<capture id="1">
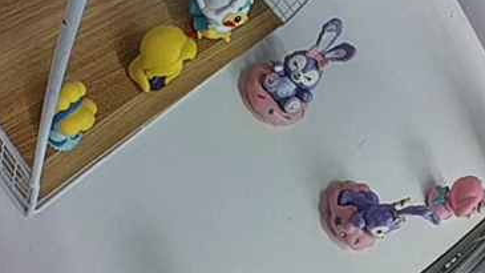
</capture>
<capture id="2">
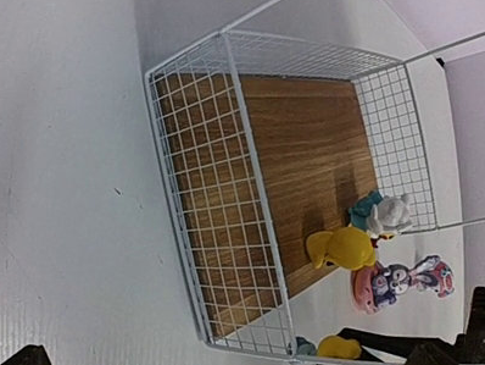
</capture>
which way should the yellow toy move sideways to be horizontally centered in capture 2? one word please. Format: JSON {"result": "left"}
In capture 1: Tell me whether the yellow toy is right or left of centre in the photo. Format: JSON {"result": "left"}
